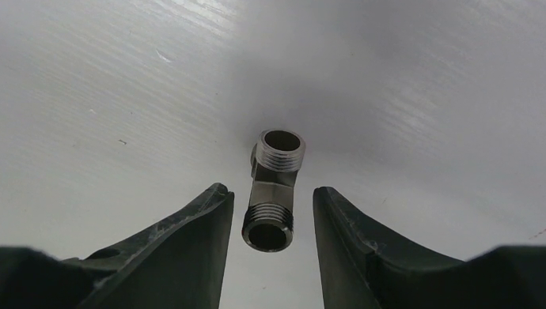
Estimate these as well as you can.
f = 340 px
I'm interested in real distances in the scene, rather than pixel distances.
**Please determine how far apart point [388, 68] and point [448, 35] are. Answer in a sentence.**
Measured point to point, point [388, 68] and point [448, 35] are 2.6 cm apart.

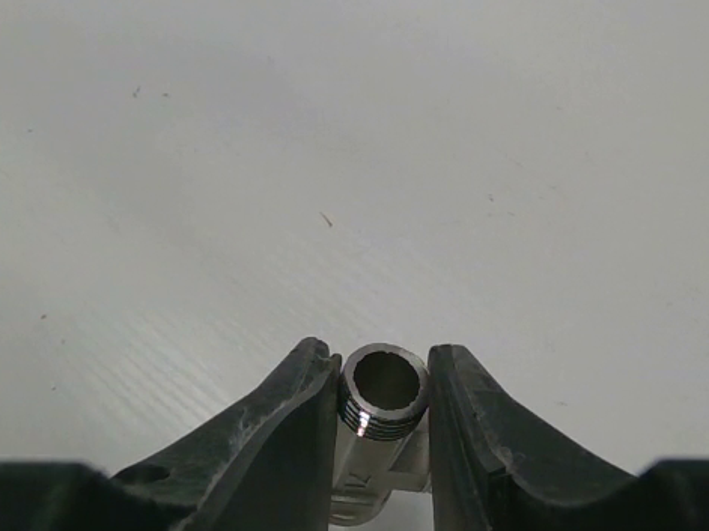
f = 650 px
**Please determine how far apart point [485, 84] and point [339, 81] are. Answer in a sentence.**
Measured point to point, point [485, 84] and point [339, 81] are 6.9 cm apart.

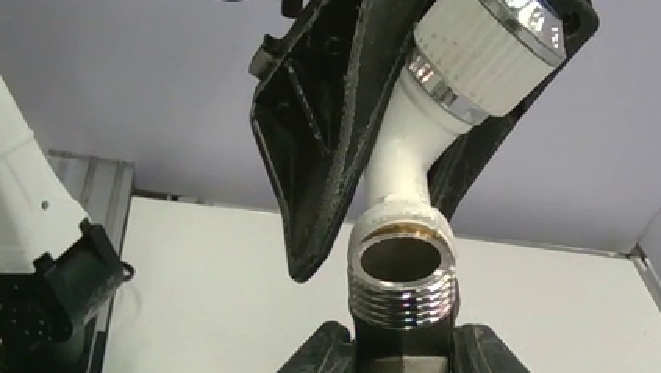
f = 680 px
**Please determine how far apart point [241, 191] and point [53, 3] are. Answer in a sentence.**
Measured point to point, point [241, 191] and point [53, 3] are 28.7 cm apart.

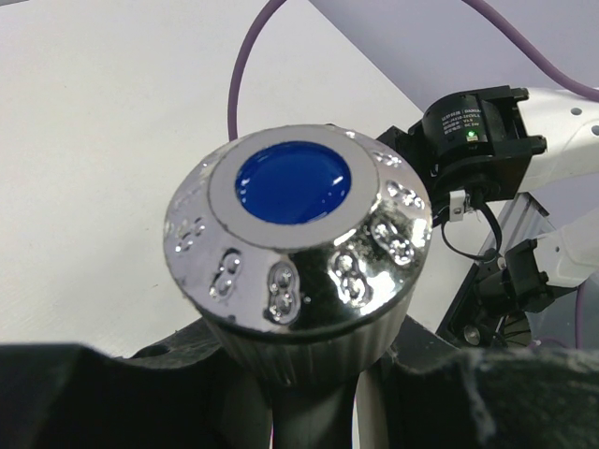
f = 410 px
**Please determine how far apart point [144, 129] and point [167, 145] are. Answer in a sentence.**
Measured point to point, point [144, 129] and point [167, 145] are 3.4 cm apart.

